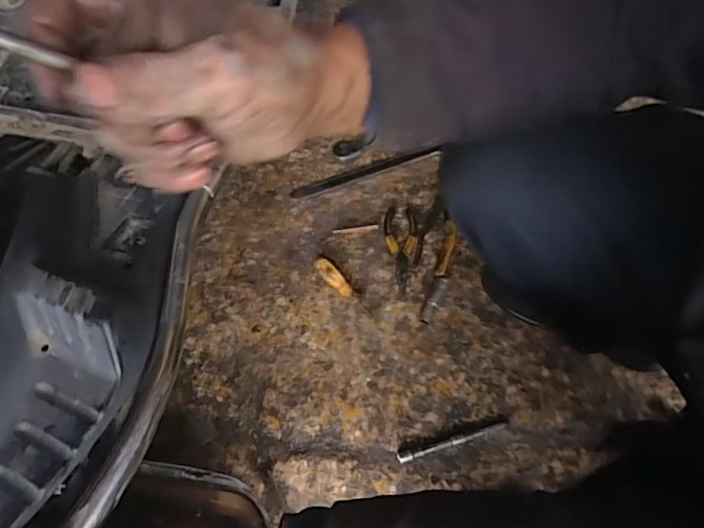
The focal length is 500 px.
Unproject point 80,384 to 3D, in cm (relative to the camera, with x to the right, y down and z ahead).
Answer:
(-16.0, 7.1, 28.7)

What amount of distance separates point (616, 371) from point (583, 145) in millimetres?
469

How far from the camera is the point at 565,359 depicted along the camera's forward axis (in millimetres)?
733

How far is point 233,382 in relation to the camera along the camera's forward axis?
70.4 centimetres

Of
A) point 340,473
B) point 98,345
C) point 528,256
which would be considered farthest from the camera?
point 340,473

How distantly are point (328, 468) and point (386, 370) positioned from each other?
156mm

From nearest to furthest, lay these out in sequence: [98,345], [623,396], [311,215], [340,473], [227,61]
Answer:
[227,61] → [98,345] → [340,473] → [623,396] → [311,215]

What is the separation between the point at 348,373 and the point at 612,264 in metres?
0.402

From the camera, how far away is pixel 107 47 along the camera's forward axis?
19.1 centimetres

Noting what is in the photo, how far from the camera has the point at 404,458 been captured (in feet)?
2.116

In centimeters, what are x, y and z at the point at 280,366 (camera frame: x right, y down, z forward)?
(-10.4, 14.9, 71.5)

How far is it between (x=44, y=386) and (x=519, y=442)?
1.888 ft

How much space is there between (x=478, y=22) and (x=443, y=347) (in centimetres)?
54.2

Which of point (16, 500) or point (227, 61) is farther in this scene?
point (16, 500)

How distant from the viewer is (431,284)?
2.590 ft

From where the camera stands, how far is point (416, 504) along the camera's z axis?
295 mm

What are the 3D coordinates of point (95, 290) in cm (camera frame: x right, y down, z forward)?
(-15.8, 1.7, 30.2)

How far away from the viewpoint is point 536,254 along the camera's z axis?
42.4 cm

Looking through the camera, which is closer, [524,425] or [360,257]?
[524,425]

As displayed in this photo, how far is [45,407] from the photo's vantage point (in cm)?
27.7

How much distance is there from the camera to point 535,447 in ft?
2.169

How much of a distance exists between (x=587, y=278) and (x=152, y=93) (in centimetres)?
37.4

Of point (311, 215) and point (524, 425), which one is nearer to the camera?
point (524, 425)
